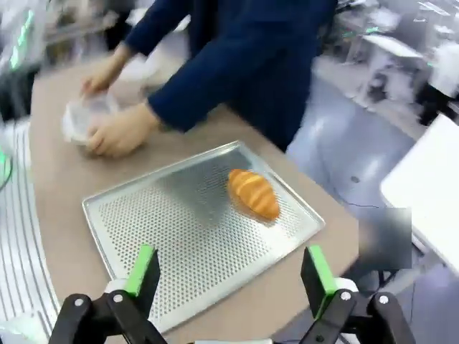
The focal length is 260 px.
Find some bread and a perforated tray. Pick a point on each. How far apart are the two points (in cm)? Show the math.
Bread: at (254, 190), depth ≈ 50.6 cm
Perforated tray: at (177, 209), depth ≈ 50.5 cm
Gap in the image plane ≈ 15.6 cm
Depth gap = 50.6 - 50.5 = 0.1 cm
Distance = sqrt(gap in the image plane^2 + depth gap^2) = sqrt(15.6^2 + 0.1^2) = 15.6 cm
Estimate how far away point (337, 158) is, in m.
2.125
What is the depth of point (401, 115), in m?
2.978
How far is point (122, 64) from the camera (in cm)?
69.2
